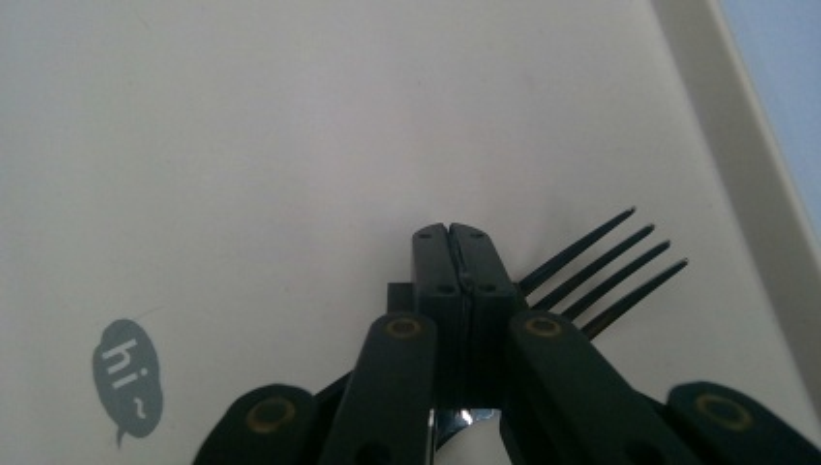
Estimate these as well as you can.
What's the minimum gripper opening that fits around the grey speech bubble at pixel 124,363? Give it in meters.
0.018m
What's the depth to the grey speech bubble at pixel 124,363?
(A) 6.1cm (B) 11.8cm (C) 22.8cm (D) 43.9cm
B
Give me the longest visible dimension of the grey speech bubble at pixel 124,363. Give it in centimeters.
3.2cm
